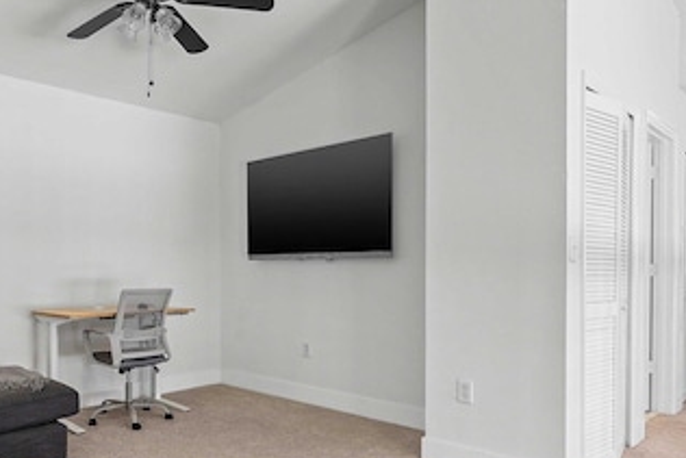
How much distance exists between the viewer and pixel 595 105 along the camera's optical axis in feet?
11.4

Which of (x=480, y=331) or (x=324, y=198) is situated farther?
(x=324, y=198)

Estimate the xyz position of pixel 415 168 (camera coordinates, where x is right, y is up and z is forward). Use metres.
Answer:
(0.46, 0.41, 4.45)

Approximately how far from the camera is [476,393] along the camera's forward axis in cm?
340

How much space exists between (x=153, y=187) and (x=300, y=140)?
1.33 m

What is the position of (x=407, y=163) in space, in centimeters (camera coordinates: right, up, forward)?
(40, 45, 449)

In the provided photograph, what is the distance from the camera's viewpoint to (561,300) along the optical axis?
10.5 feet

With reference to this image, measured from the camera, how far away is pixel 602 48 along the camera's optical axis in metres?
3.64

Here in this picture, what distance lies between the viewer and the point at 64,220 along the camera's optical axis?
4.39 meters

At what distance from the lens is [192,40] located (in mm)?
3366

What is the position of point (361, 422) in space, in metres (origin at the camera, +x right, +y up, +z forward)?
(0.10, -1.39, 4.41)

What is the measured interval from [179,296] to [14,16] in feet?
8.86

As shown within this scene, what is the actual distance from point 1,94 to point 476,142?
321 cm

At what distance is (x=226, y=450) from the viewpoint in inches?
140

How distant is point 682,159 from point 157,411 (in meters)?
4.33

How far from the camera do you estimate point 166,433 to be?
12.6 ft

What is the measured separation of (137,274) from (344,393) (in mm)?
1953

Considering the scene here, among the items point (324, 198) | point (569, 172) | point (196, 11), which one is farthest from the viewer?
point (324, 198)

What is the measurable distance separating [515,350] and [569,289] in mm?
402

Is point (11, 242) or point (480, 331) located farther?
point (11, 242)

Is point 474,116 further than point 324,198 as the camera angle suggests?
No

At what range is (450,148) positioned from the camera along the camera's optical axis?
3575mm

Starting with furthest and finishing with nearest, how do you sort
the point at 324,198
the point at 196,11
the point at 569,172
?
the point at 324,198 > the point at 196,11 > the point at 569,172
